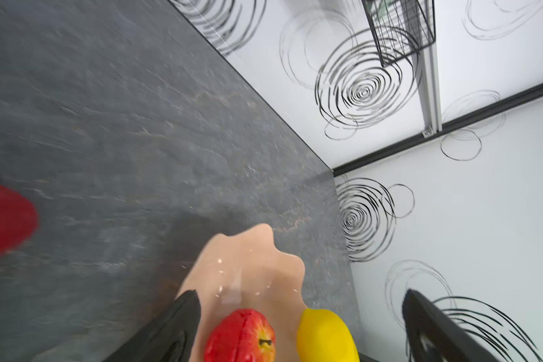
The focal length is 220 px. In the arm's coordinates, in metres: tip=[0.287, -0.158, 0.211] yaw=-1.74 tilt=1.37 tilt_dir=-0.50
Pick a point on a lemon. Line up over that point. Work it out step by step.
Lemon: pixel (325, 344)
Going straight down, the gripper lands at: (79, 340)
Error right in the picture ~ 0.172 m
Error up in the picture ~ 0.004 m
Picture right, in the arm's axes = (cos(yaw), sin(yaw)) = (cos(-1.74), sin(-1.74)) = (-0.168, -0.986)
Picture up, in the arm's axes = (-sin(yaw), cos(yaw)) = (0.986, -0.168)
Move = error right * picture right + error up * picture up = 0.172 * (-0.168, -0.986) + 0.004 * (0.986, -0.168) = (-0.025, -0.170) m
New position = tip + move = (0.287, -0.158) + (-0.025, -0.170) = (0.262, -0.328) m
Distance to move = sqrt((-0.025)**2 + (-0.170)**2) = 0.172 m
Lined up already (within 0.02 m)? 0.172 >= 0.02, so no
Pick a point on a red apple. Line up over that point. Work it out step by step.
Red apple: pixel (241, 341)
Going straight down, the gripper lands at: (79, 340)
Error right in the picture ~ 0.113 m
Error up in the picture ~ 0.005 m
Picture right, in the arm's axes = (cos(yaw), sin(yaw)) = (cos(-1.74), sin(-1.74)) = (-0.168, -0.986)
Picture up, in the arm's axes = (-sin(yaw), cos(yaw)) = (0.986, -0.168)
Move = error right * picture right + error up * picture up = 0.113 * (-0.168, -0.986) + 0.005 * (0.986, -0.168) = (-0.014, -0.112) m
New position = tip + move = (0.287, -0.158) + (-0.014, -0.112) = (0.273, -0.270) m
Distance to move = sqrt((-0.014)**2 + (-0.112)**2) = 0.113 m
Lined up already (within 0.02 m)? 0.113 >= 0.02, so no
